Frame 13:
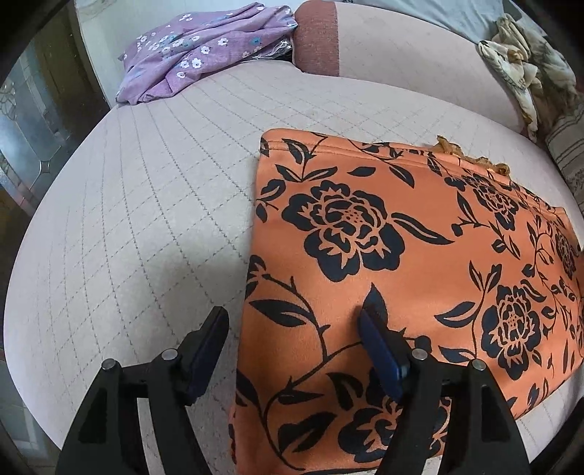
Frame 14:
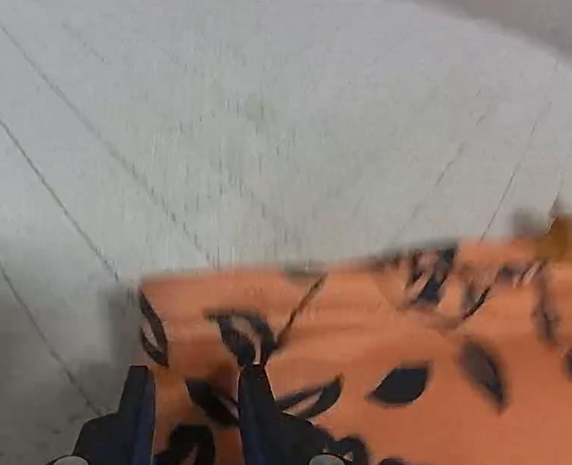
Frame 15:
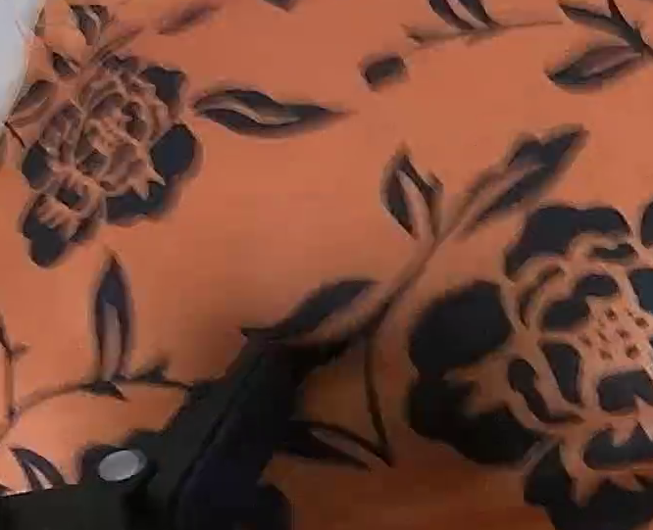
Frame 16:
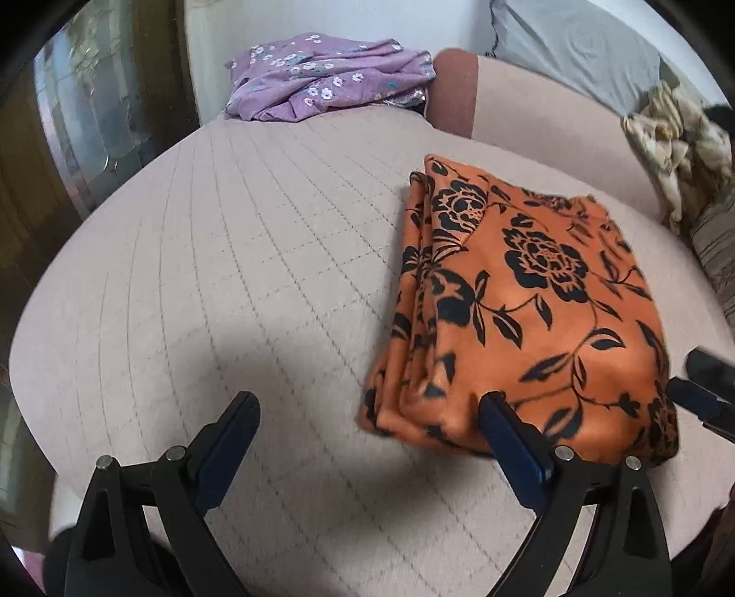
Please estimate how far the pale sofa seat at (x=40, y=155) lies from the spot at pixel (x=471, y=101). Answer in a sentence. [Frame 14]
I'd say 0.277 m.

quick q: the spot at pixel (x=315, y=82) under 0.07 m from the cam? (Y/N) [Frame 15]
N

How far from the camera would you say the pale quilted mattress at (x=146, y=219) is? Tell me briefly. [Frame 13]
Somewhere near 0.174 m.

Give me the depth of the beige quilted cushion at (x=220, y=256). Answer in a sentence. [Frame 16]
The depth is 0.206 m.

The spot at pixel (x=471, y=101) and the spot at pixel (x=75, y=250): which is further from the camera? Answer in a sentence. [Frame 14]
It's the spot at pixel (x=471, y=101).

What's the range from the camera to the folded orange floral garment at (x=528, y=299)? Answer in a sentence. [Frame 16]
Its depth is about 0.141 m.

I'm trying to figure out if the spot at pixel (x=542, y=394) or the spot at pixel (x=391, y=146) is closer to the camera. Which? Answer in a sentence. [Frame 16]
The closer one is the spot at pixel (x=542, y=394).

